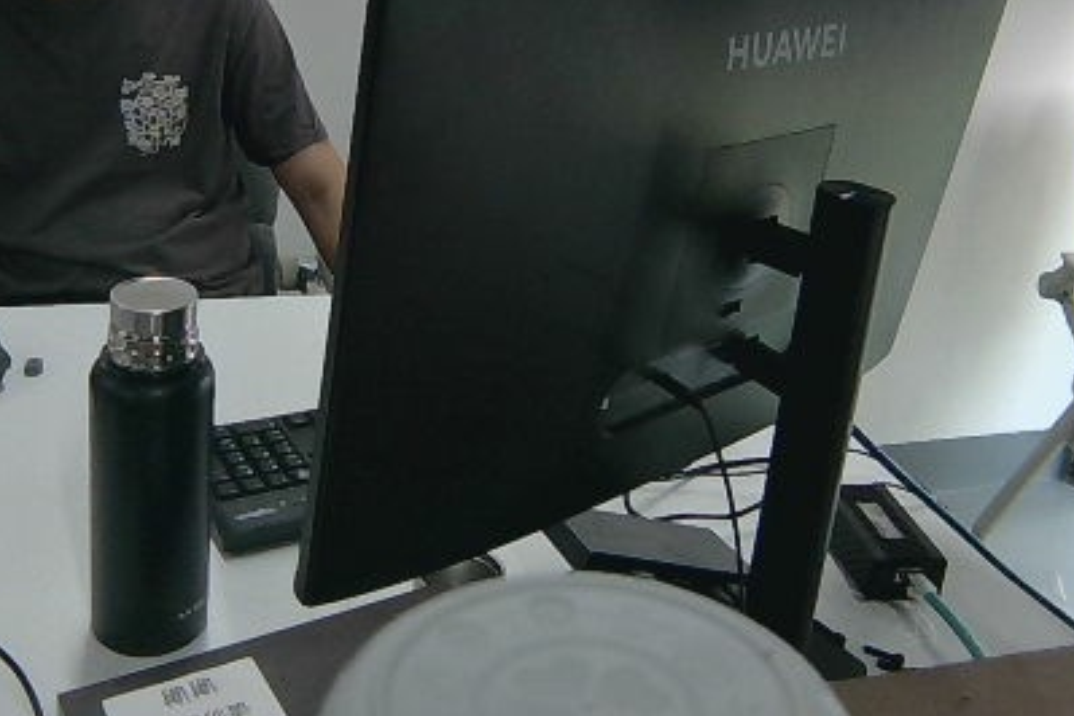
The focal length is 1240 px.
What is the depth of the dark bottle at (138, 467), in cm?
70.1
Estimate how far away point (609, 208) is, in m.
0.609
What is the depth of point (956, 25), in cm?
77.9
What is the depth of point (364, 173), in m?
0.510
